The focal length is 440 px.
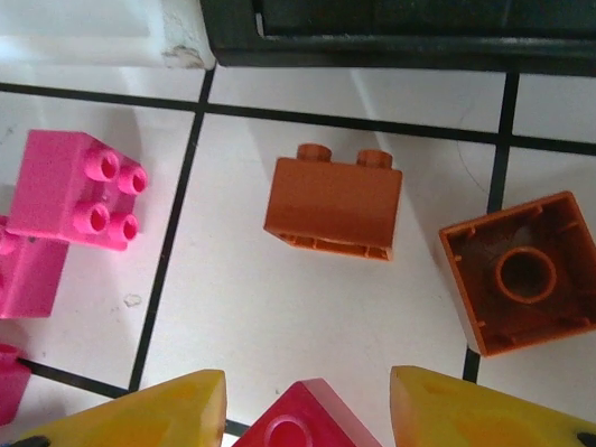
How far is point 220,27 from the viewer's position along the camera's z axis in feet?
0.38

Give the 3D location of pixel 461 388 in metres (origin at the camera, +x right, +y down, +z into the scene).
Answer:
(0.029, 0.029, 0.077)

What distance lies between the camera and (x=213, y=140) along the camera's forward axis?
0.15 meters

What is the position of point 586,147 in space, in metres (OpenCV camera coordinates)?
(0.083, -0.022, 0.126)

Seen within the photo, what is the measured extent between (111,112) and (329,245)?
97 millimetres

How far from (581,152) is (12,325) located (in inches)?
7.63

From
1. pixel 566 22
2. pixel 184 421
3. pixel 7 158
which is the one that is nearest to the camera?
pixel 184 421

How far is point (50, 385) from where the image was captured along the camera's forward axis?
0.486ft

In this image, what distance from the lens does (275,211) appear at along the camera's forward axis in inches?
4.32

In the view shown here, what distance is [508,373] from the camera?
119 mm

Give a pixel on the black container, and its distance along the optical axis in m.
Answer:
[387,24], 0.108 m

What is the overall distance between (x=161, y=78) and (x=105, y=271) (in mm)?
72

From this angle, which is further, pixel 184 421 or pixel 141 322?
pixel 141 322

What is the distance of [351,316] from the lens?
0.13 meters

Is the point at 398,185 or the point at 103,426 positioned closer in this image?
the point at 103,426

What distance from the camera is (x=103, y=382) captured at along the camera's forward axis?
5.68 inches

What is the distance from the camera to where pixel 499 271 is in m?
0.10

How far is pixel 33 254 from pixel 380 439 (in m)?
0.12
